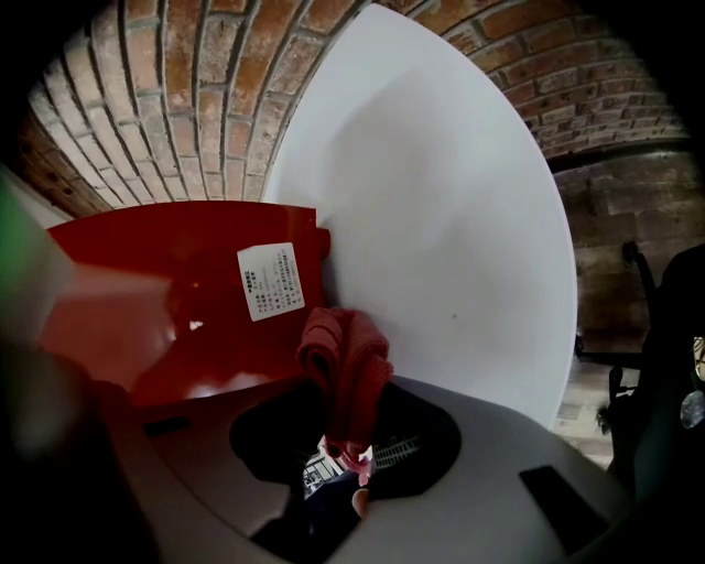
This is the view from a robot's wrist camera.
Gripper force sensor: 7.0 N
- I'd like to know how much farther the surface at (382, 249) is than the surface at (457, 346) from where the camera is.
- 35 millimetres.
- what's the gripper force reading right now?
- The gripper force reads 7.0 N.
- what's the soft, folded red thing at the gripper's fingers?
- It's a piece of red cloth.
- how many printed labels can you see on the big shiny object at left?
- There is one printed label on it.
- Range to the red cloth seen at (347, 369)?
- 91 millimetres.
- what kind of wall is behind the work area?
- Brick wall
